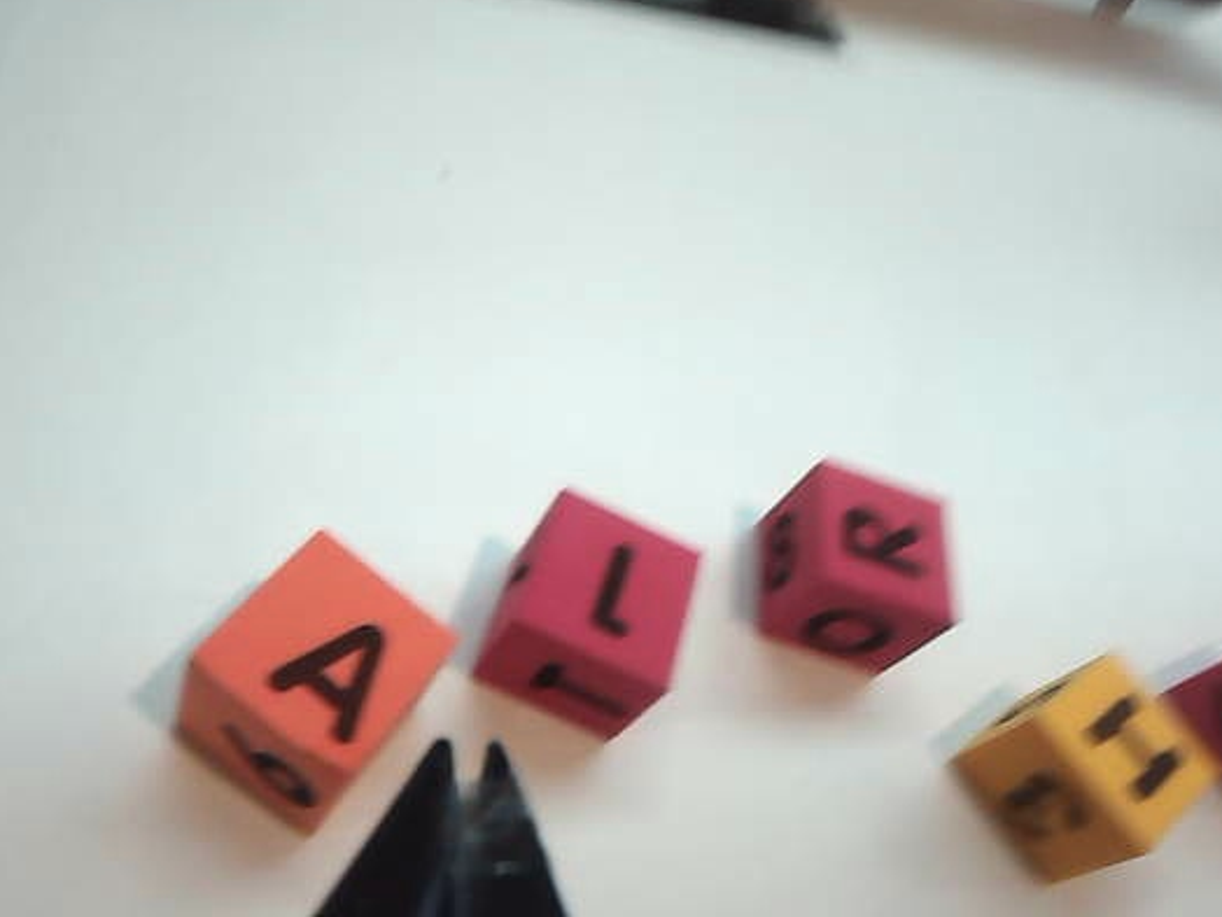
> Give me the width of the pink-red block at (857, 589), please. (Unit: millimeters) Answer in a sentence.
Measured across, the pink-red block at (857, 589) comes to 73 mm.
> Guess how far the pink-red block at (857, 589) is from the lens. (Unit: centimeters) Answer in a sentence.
In camera coordinates, the pink-red block at (857, 589) has a depth of 35.2 cm.
